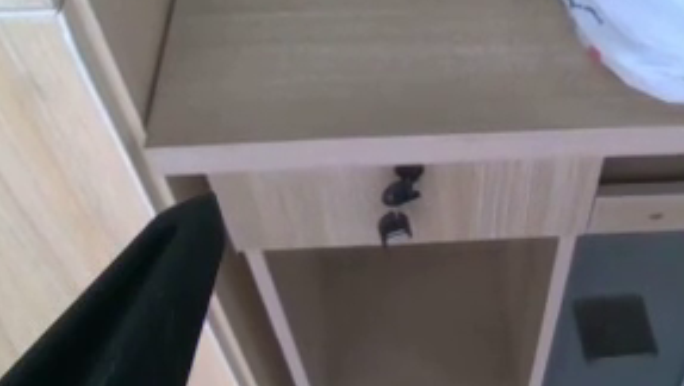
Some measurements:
Distance between the spot at (27, 141) and the spot at (337, 268) please
a: 1.253 metres b: 0.612 metres c: 2.564 metres
=> b: 0.612 metres
Is the distance from the camera to the spot at (17, 239) smaller than the distance from the camera to the spot at (337, 268)?
a: No b: Yes
=> b: Yes
Report the depth value at the spot at (506, 282).
a: 1.012 metres b: 0.107 metres c: 0.226 metres d: 0.479 metres
=> a: 1.012 metres
Which one's further back, the spot at (454, 282) or the spot at (251, 60)?
a: the spot at (251, 60) b: the spot at (454, 282)
=> b: the spot at (454, 282)
Please compare the spot at (27, 141) and the spot at (454, 260) and say which is nearer to the camera.
a: the spot at (454, 260) b: the spot at (27, 141)
=> b: the spot at (27, 141)
Compute the norm of the vector from the spot at (454, 282) to the spot at (506, 282).
a: 0.140 metres b: 0.042 metres c: 0.077 metres
=> c: 0.077 metres
